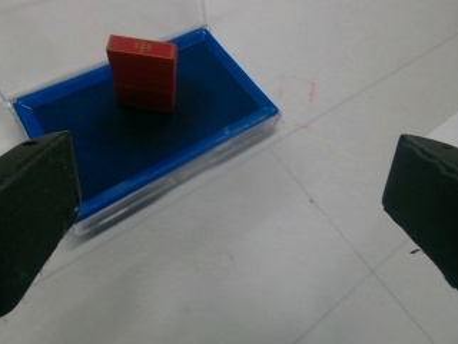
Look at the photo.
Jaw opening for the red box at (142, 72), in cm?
roughly 3.2 cm
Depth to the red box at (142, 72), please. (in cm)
It's roughly 15.5 cm from the lens.
